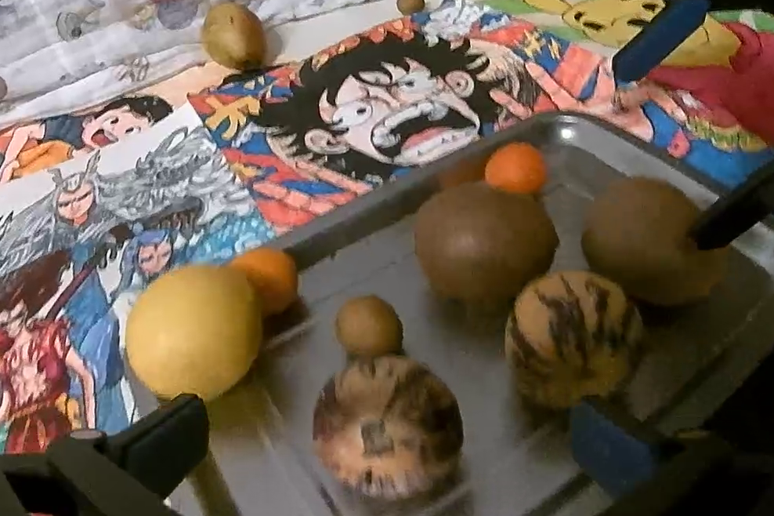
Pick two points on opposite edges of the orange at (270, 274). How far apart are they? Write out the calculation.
True size: about 3.1 cm
Edge pixels: (253, 249), (291, 304)
Size in pixels = sqrt((291 - 253)^2 + (304 - 249)^2) = 67 px
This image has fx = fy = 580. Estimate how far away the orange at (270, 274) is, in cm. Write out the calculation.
Depth = focal length * true size / size in pixels = 580 * 3.1 / 67 = 26.8 cm
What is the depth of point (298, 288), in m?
0.290
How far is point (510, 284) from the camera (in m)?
0.244
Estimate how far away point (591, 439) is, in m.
0.120
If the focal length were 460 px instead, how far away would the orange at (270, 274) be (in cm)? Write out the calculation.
Depth = focal length * true size / size in pixels = 460 * 3.1 / 67 = 21.3 cm
